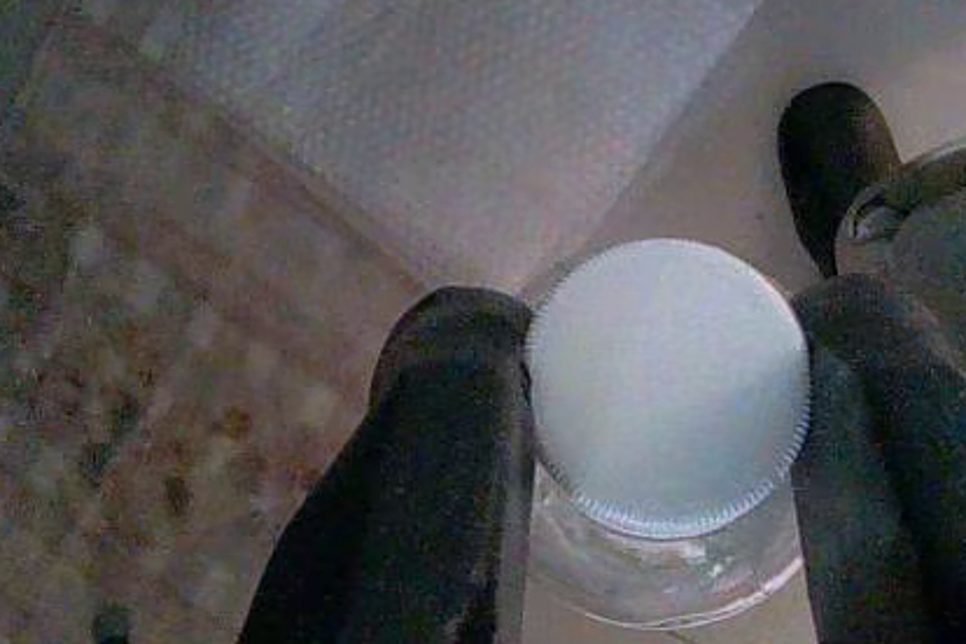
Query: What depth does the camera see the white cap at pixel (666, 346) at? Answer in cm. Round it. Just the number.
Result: 9
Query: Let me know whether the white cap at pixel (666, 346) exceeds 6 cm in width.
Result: No.
